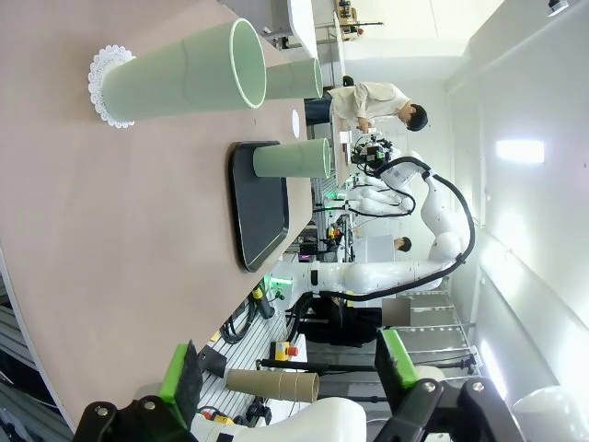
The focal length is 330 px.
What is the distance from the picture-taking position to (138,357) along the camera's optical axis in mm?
346

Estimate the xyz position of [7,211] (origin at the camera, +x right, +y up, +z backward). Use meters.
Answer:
(-0.227, 0.011, -0.192)

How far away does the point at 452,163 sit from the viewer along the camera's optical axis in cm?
435.6

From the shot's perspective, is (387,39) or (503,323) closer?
(503,323)

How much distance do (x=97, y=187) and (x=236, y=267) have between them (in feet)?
1.166

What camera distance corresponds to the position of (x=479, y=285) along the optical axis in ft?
12.654

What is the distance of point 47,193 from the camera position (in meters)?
0.232

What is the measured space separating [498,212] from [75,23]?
3.916 meters

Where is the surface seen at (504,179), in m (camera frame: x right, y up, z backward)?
(2.252, 0.500, -3.069)

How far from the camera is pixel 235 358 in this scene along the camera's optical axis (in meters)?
0.930

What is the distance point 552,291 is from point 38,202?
3.129m

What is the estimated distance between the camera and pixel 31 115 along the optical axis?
0.205 m

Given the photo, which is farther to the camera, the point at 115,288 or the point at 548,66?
the point at 548,66

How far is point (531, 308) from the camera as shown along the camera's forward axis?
2.503 m

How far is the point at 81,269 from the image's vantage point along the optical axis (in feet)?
0.895

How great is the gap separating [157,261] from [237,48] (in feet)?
0.883

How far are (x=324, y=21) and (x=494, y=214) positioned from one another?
2.913 meters

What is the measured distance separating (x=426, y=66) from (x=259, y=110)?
12.966ft

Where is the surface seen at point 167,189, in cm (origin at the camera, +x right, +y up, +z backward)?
(-16.6, 4.7, -41.0)

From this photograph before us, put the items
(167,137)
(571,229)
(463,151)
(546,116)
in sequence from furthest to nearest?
(463,151)
(546,116)
(571,229)
(167,137)

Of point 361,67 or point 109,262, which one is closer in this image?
point 109,262

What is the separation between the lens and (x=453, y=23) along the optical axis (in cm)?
332.0

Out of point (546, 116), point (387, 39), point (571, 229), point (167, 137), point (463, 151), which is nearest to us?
point (167, 137)
